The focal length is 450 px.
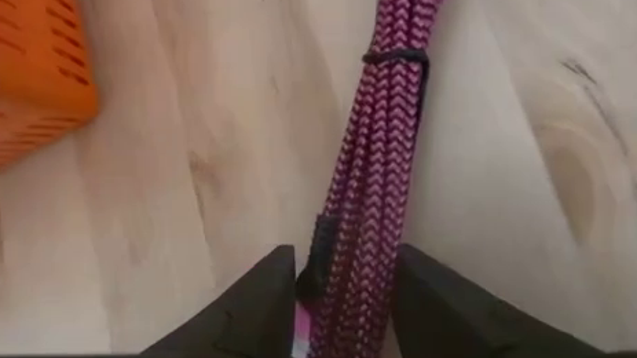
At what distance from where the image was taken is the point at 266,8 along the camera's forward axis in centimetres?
12.8

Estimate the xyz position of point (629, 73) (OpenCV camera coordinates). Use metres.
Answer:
(0.064, -0.022, 0.093)

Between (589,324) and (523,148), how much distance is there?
3.9 centimetres

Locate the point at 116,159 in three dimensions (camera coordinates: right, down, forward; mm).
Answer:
(-67, -7, 146)

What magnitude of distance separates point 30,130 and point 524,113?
0.143m

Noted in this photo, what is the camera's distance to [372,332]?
0.306 ft

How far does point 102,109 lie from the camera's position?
0.493 feet

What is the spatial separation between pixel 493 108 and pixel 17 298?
0.173 m

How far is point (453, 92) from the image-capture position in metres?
0.107

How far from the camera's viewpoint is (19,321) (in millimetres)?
159

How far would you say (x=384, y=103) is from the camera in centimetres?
9.7

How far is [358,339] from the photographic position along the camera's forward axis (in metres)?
0.093

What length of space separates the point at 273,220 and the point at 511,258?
0.197 ft

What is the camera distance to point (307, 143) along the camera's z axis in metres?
0.120

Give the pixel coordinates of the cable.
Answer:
(403, 47)

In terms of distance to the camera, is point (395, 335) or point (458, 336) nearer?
point (458, 336)

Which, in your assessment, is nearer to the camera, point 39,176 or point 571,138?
point 571,138

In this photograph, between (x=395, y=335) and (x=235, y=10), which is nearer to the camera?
(x=395, y=335)
